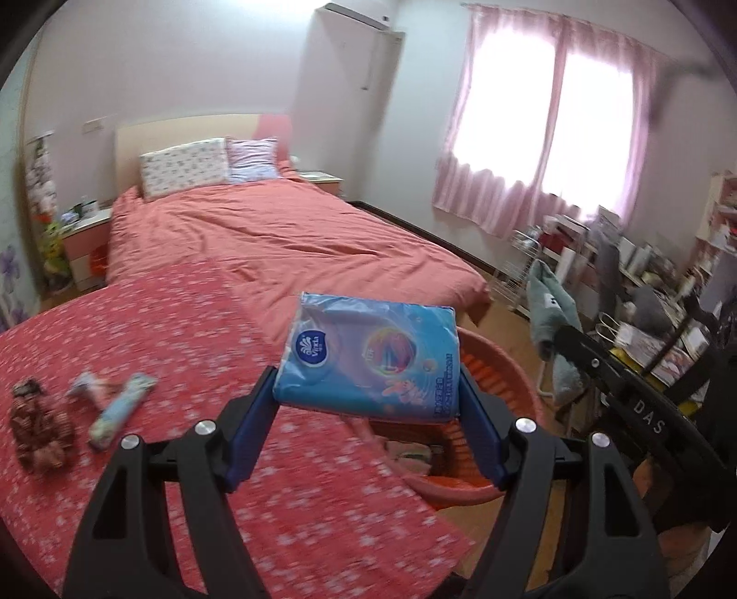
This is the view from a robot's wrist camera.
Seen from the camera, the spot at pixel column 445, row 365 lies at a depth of 10.4 cm.
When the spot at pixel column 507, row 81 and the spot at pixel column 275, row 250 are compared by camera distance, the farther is the spot at pixel column 507, row 81.
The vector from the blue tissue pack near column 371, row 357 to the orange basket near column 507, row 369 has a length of 35.7 cm.
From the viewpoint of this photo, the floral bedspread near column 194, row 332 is 31.1 cm away.
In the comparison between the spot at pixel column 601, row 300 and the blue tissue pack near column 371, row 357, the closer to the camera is the blue tissue pack near column 371, row 357.
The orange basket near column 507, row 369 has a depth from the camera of 38.3 cm.
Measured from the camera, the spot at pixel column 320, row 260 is 105.1 cm away.
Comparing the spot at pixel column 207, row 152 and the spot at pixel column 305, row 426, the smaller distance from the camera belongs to the spot at pixel column 305, row 426.
